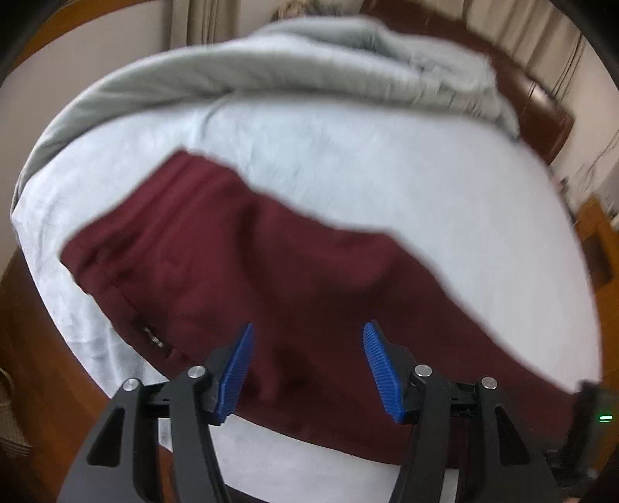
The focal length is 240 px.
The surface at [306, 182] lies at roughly 29 cm from the camera.
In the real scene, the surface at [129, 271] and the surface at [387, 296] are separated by 24 cm, point to point.
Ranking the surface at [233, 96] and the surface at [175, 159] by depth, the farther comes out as the surface at [233, 96].
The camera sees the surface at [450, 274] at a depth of 27 cm.
